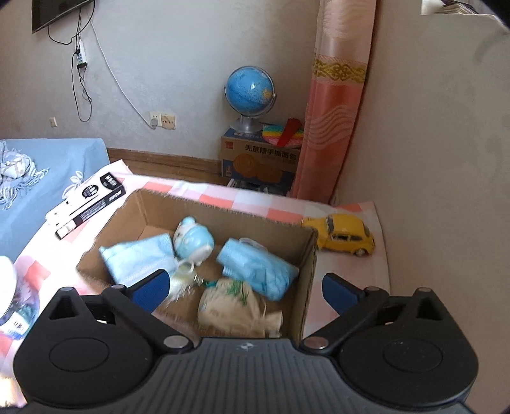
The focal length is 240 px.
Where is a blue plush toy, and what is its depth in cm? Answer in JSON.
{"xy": [193, 240], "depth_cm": 26.2}
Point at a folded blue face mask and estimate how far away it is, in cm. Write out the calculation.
Position in the image: (258, 269)
Endpoints: (222, 248), (290, 286)
Span in the image = √((290 - 222)² + (286 - 248)²) = 78 px
Actual span ≈ 8.5 cm
Distance from the camera = focal length · actual span / span in the image = 240 · 8.5 / 78 = 26.2 cm
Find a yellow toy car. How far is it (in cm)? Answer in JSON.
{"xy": [343, 232], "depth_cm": 29.5}
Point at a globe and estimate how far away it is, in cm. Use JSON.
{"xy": [250, 92], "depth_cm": 82.0}
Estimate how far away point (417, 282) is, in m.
0.22
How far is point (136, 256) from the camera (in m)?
0.22
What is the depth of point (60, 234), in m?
0.30
